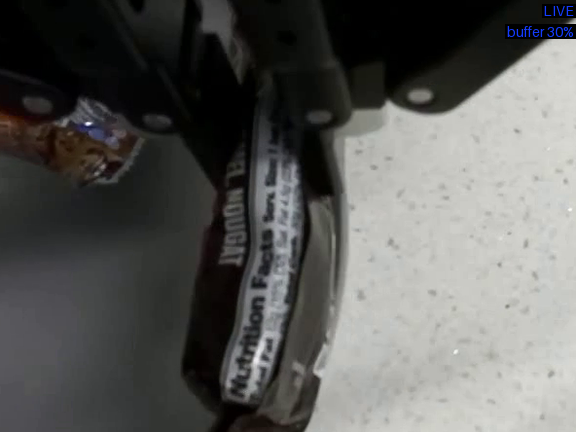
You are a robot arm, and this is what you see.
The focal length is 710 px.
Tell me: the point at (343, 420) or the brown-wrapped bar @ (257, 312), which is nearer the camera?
That's the brown-wrapped bar @ (257, 312).
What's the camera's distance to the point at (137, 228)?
Around 219 mm.
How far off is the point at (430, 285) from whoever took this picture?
Maybe 215 mm.
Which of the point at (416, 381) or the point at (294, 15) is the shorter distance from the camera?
It's the point at (294, 15).
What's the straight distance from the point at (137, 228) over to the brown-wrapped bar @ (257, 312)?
About 90 mm apart.
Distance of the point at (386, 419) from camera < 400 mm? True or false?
True
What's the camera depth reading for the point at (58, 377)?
The depth is 198 mm.
